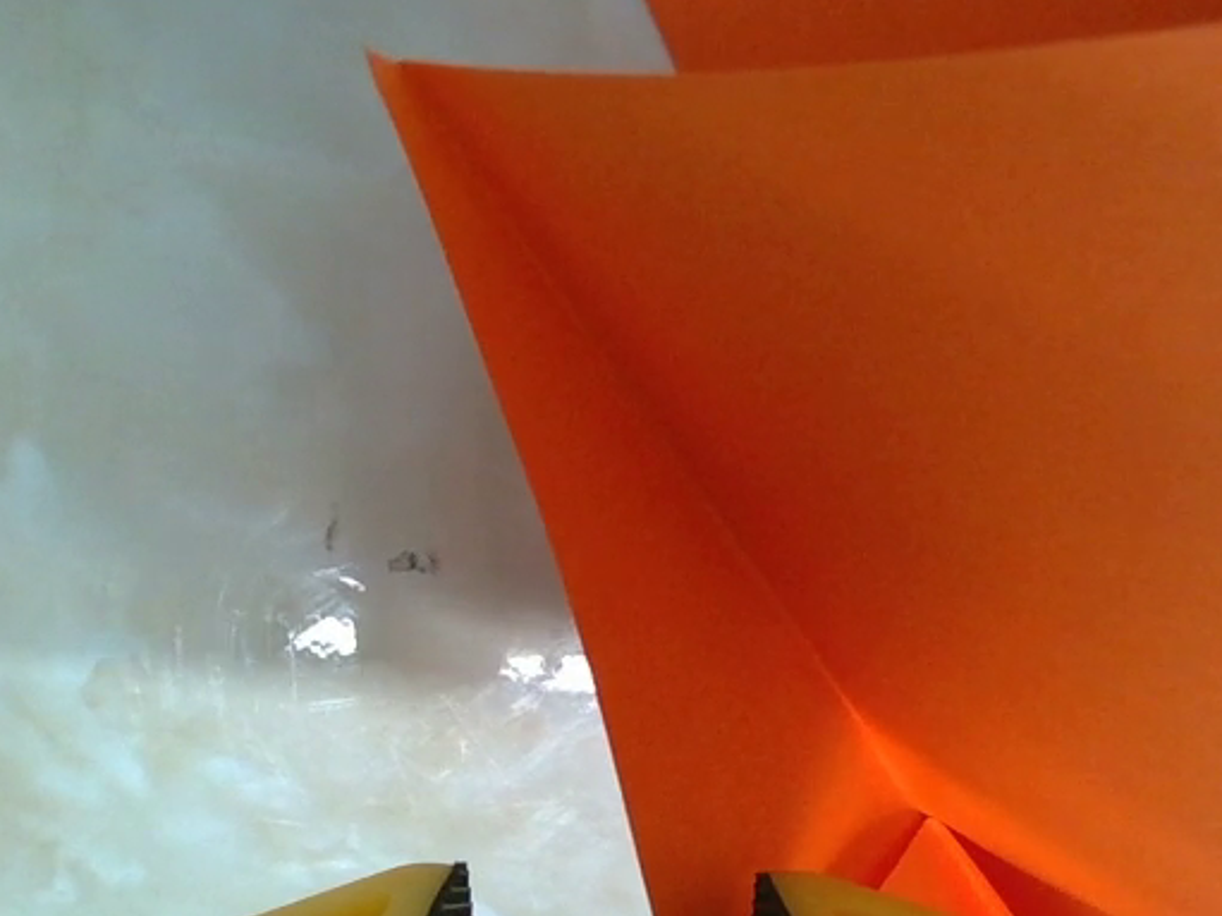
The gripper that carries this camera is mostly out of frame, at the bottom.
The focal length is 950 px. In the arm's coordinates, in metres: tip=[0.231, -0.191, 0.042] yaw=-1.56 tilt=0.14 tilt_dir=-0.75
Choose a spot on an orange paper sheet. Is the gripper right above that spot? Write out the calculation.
Orange paper sheet: pixel (943, 393)
Where the gripper would land: (589, 748)
Error right in the image ~ 0.039 m
Error up in the image ~ 0.048 m
Image right, in the arm's axes = (cos(yaw), sin(yaw)) = (cos(-1.56), sin(-1.56)) = (0.011, -1.000)
Image up, in the arm's axes = (-sin(yaw), cos(yaw)) = (1.000, 0.011)
Move = error right * image right + error up * image up = 0.039 * (0.011, -1.000) + 0.048 * (1.000, 0.011) = (0.048, -0.038) m
Target = tip + move = (0.231, -0.191) + (0.048, -0.038) = (0.279, -0.229) m
Length of the move = sqrt(0.048**2 + (-0.038)**2) = 0.061 m
Lined up (within 0.02 m)? 0.061 >= 0.02, so no
